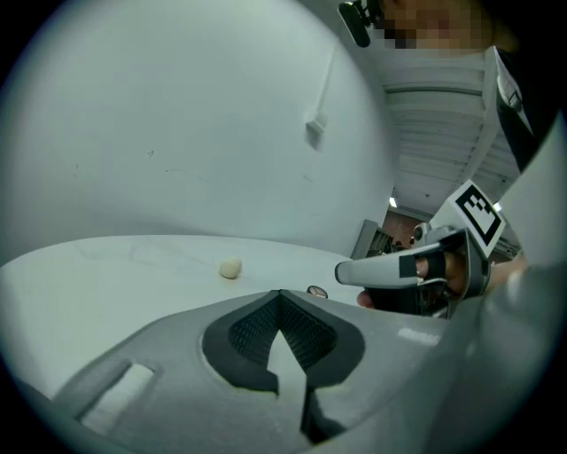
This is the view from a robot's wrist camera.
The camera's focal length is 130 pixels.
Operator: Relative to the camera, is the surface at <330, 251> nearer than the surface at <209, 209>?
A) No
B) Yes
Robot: A
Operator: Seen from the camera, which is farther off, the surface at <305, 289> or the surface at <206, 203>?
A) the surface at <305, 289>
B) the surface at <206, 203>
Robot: B
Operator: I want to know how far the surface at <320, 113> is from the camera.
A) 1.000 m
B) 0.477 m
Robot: B
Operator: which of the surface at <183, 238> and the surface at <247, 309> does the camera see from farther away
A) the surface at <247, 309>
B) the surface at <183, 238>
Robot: B
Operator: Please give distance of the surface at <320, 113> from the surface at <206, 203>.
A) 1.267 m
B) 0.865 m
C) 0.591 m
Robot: C
